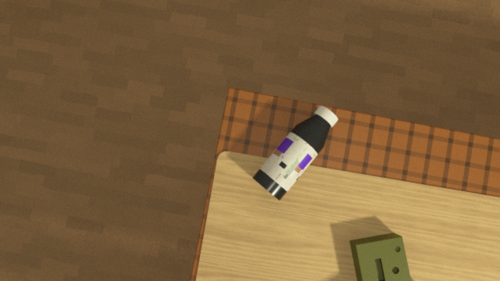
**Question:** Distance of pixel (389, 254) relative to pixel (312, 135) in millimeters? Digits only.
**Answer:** 179

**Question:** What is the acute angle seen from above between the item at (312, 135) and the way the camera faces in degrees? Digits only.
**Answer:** 40

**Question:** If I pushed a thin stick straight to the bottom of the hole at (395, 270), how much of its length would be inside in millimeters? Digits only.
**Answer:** 5

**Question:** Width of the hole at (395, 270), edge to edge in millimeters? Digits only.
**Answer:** 9

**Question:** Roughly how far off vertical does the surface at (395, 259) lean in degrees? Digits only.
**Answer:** 90

